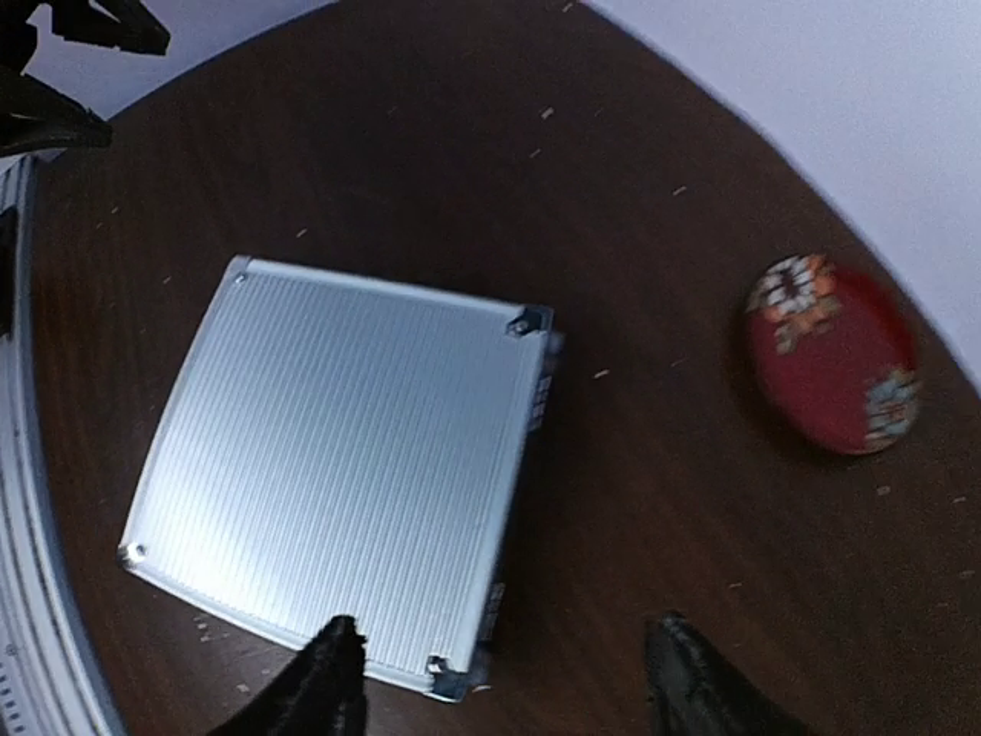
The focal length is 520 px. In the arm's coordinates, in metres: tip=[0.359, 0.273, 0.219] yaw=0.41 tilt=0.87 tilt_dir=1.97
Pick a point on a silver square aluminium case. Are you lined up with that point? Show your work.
Silver square aluminium case: pixel (328, 476)
Spot straight below the gripper: (502, 615)
Gap right in the image ≈ -0.085 m
Gap up in the image ≈ 0.068 m
Image right, in the arm's axes = (cos(yaw), sin(yaw)) = (cos(0.41), sin(0.41)) = (0.917, 0.399)
Image up, in the arm's axes = (-sin(yaw), cos(yaw)) = (-0.399, 0.917)
Move = gap right × image right + gap up × image up = -0.085 × (0.917, 0.399) + 0.068 × (-0.399, 0.917) = (-0.105, 0.028) m
Goal = tip + move = (0.359, 0.273) + (-0.105, 0.028) = (0.254, 0.301) m
Distance to move = √((-0.105)² + 0.028²) = 0.109 m
Lined up (within 0.02 m)? 0.109 ≥ 0.02, so no
